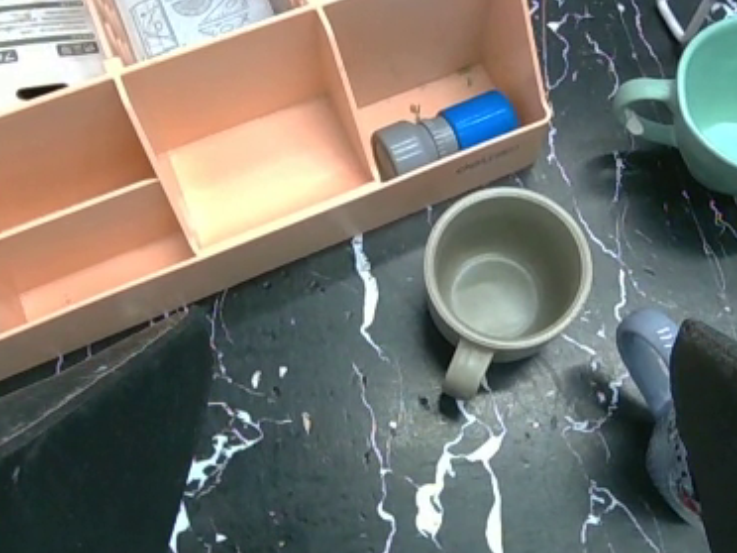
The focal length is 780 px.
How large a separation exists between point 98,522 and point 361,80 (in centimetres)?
28.2

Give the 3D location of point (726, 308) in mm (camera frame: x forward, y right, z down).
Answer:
(345, 165, 15)

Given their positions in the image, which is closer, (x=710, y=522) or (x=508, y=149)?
(x=710, y=522)

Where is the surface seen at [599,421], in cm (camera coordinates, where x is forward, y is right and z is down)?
(33.2, 10.0, 6.3)

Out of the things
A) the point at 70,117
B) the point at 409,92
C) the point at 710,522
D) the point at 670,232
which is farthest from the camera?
the point at 409,92

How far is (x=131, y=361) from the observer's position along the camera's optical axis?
0.120m

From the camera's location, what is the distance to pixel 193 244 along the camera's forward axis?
31.9 cm

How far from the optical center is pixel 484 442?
1.089ft

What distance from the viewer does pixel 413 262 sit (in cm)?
35.9

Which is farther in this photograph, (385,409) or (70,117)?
(385,409)

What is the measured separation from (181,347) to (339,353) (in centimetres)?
21.1

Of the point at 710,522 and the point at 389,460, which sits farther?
the point at 389,460

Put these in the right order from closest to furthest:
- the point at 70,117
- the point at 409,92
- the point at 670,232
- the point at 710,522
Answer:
the point at 710,522, the point at 70,117, the point at 670,232, the point at 409,92

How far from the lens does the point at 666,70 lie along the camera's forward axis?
0.386 meters

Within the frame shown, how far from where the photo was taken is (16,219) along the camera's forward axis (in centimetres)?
34.4

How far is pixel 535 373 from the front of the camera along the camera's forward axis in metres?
0.340

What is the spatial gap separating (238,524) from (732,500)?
0.814 ft

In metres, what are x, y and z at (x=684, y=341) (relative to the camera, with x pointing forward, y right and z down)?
(0.135, 0.057, 0.012)

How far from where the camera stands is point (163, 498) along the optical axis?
131 mm

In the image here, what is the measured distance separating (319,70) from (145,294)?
118 millimetres

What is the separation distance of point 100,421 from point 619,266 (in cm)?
29.1

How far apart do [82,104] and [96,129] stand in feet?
0.055

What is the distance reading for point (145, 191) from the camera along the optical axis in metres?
0.314
